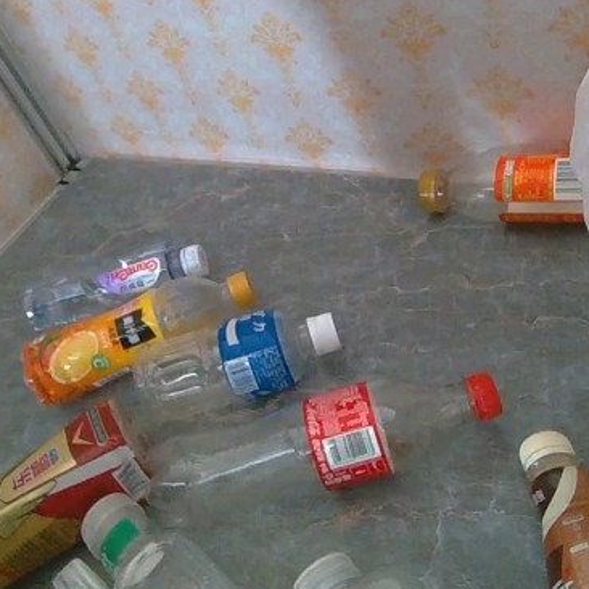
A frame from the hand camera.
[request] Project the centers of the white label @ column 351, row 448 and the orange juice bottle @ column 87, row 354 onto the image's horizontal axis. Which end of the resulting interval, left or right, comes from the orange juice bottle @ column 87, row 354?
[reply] Left.
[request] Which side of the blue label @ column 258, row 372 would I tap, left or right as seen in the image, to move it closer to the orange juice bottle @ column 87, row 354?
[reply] Right.
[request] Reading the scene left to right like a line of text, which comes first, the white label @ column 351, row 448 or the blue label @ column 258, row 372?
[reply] The blue label.
